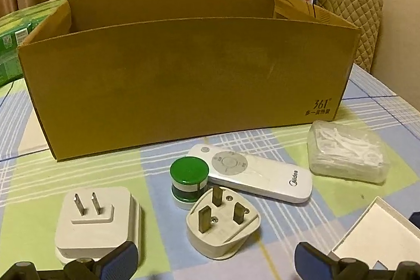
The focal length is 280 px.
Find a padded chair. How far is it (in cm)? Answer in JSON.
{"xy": [352, 11], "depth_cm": 69.3}
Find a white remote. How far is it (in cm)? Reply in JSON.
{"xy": [254, 173], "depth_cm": 24.1}
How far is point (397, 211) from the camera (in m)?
0.235
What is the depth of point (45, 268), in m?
0.176
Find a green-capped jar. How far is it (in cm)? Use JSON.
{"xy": [189, 179], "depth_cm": 20.9}
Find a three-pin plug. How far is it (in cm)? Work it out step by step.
Position in the image: (222, 225)
Edge pixels: (195, 248), (244, 198)
Size in pixels = sqrt((244 - 195)^2 + (248 - 198)^2) = 70 px
True size ≈ 5.2 cm
Distance from the camera = focal length * true size / size in pixels = 280 * 5.2 / 70 = 20.8 cm
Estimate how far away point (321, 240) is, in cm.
21.2
